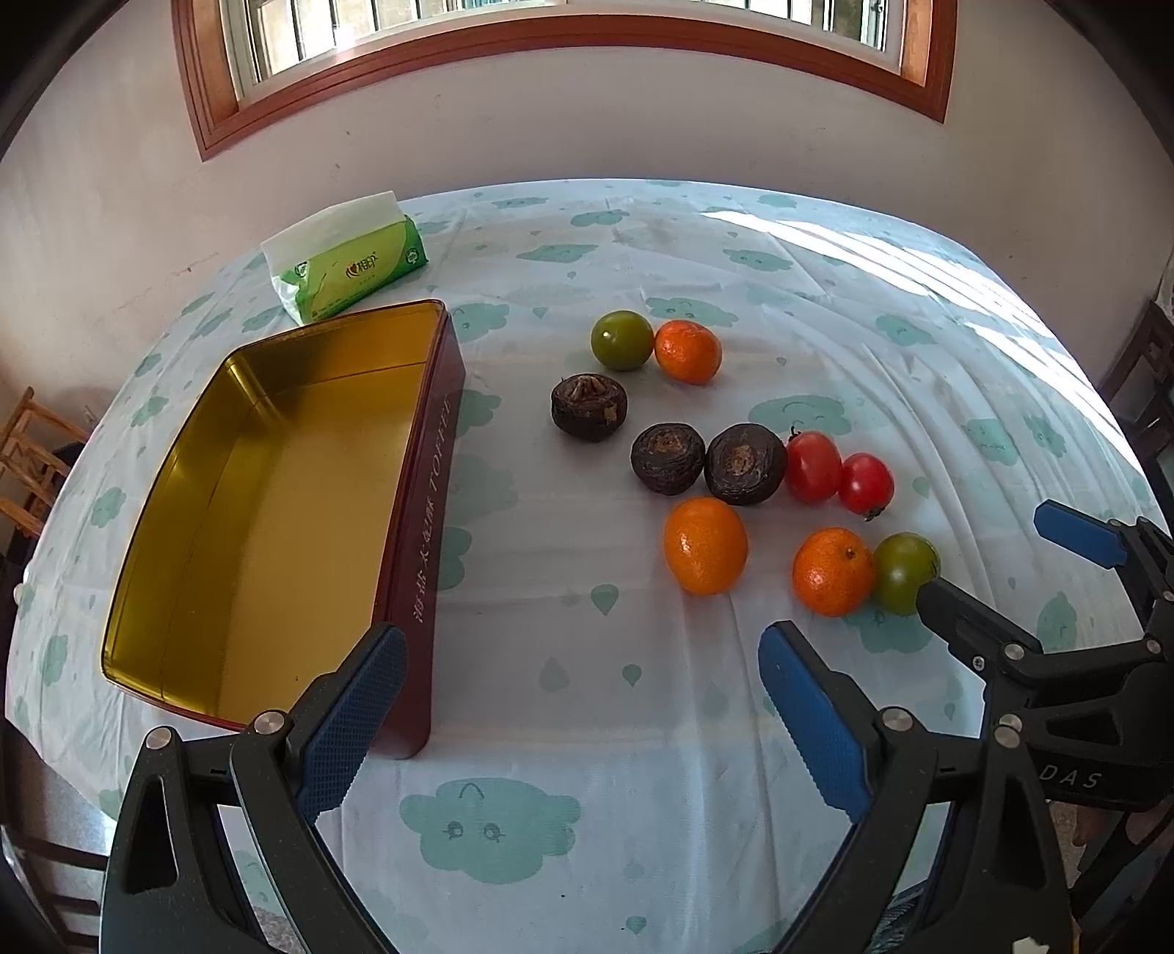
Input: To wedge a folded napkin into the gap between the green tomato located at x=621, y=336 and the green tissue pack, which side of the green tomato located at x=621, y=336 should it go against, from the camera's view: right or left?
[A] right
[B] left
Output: B
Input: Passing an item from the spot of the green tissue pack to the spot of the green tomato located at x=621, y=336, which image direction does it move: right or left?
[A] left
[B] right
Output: B
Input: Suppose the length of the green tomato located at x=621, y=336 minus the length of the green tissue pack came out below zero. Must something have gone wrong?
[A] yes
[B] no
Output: B
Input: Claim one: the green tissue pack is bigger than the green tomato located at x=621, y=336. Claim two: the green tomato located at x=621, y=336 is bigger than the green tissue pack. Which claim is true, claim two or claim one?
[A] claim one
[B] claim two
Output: A
